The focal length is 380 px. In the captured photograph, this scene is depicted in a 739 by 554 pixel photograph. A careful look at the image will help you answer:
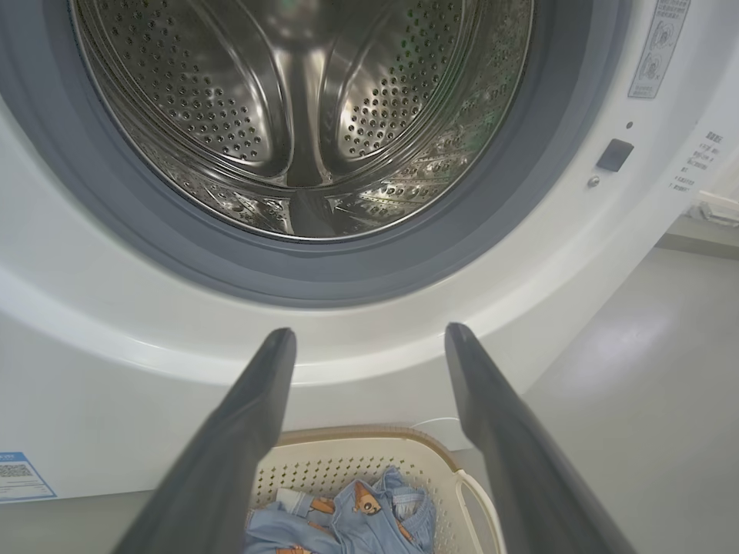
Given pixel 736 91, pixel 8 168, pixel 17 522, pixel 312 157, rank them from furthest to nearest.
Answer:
1. pixel 312 157
2. pixel 17 522
3. pixel 736 91
4. pixel 8 168

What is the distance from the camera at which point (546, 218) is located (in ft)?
0.95

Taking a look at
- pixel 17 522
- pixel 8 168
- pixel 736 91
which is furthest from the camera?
pixel 17 522

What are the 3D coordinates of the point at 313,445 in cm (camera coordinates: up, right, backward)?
(-16.8, -5.6, -38.6)

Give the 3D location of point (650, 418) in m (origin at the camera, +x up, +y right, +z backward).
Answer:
(-0.271, 0.536, -0.707)

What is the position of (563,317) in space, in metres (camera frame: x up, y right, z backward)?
(-0.039, 0.187, -0.362)

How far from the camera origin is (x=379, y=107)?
479 mm

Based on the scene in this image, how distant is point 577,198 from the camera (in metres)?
0.28

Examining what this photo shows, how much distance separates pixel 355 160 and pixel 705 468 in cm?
81.0

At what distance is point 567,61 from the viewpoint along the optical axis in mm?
219

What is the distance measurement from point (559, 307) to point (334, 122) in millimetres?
358

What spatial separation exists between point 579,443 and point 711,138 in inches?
21.22

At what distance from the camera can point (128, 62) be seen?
40.1 cm

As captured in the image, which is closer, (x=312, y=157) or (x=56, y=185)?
(x=56, y=185)

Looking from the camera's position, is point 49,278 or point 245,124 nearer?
point 49,278

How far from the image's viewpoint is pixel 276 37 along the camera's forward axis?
435 mm

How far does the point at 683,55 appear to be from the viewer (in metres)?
0.22

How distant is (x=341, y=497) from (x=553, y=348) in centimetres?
27.4

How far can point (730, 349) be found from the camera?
960mm

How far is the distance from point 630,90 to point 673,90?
3.3 centimetres

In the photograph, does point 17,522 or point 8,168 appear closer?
point 8,168

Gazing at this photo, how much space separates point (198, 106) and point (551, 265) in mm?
432

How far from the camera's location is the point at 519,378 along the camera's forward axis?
427 mm
